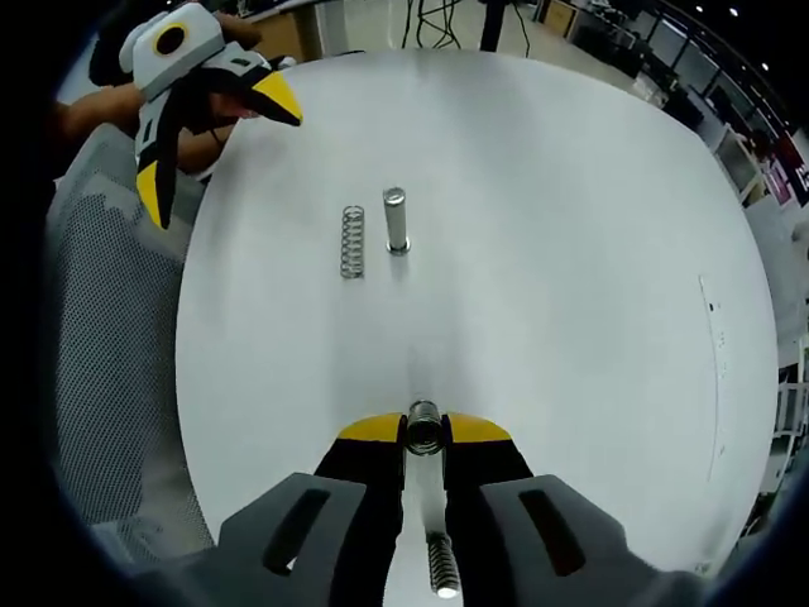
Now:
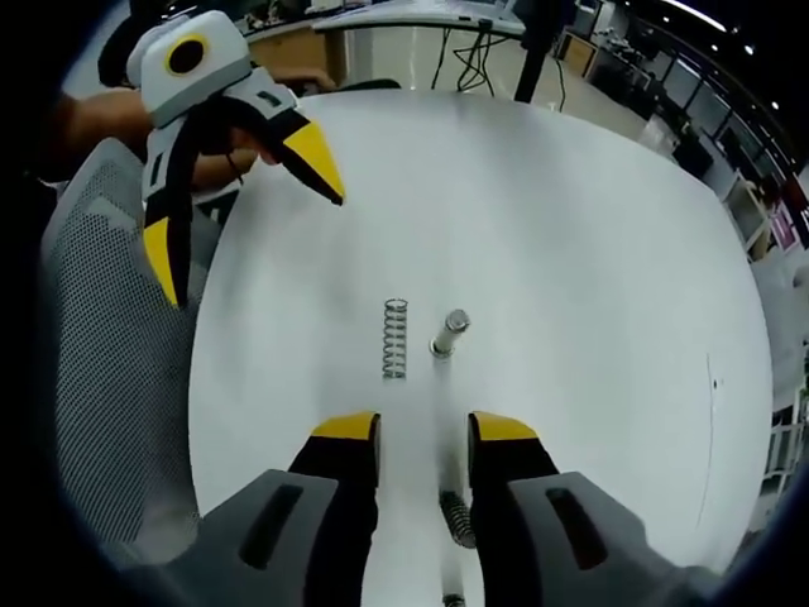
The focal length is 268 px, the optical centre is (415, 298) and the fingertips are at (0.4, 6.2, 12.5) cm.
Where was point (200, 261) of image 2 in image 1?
[185, 218]
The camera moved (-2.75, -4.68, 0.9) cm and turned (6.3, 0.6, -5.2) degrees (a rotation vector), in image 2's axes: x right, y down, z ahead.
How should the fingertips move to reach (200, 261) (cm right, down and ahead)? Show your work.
Same point in image 1: (185, 218)
Lens distortion: too large to triangulate
Estimated depth ≈ 19.6 cm
Right of the camera ≈ -20.8 cm
Down from the camera ≈ -3.6 cm
Offset = (right, down, depth) - fingertips = (-20.8, -3.6, 19.6) - (0.4, 6.2, 12.5) = (-21.2, -9.8, 7.1) cm
Between the fingers? no
